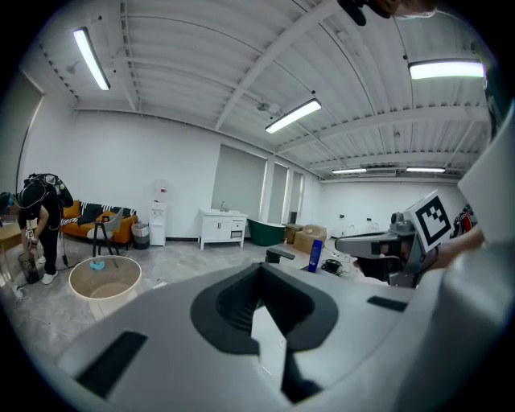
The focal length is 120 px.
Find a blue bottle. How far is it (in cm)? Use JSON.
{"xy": [315, 255], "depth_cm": 60.8}
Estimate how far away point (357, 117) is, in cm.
149.7
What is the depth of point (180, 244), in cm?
217.2
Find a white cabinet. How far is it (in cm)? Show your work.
Location: (223, 227)
Edge pixels: (199, 229), (245, 229)
Size in pixels = 245 - 199 = 46 px
Real size ~ 96.6 cm
Distance from the camera = focal length * real size / size in pixels = 120 * 96.6 / 46 = 252.0 cm
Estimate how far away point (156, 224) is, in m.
1.810
